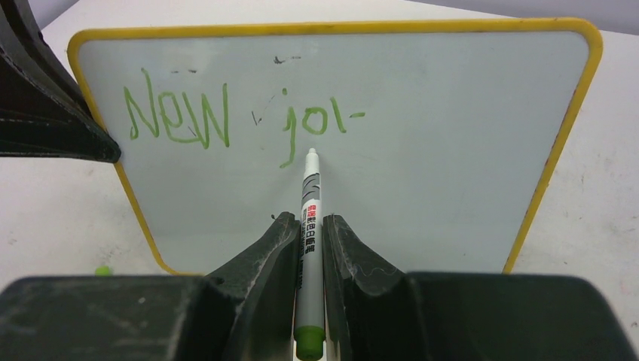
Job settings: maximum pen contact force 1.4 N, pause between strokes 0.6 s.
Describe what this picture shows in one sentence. A black gripper holds a marker against a yellow-edged whiteboard that has green handwriting on it.
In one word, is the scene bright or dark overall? Bright
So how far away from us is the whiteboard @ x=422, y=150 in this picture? about 210 mm
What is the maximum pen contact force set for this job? The maximum pen contact force is 1.4 N.
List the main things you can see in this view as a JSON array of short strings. ["whiteboard with a yellow border", "green handwriting", "marker with a white body and green end", "black gripper fingers", "light-coloured surface"]
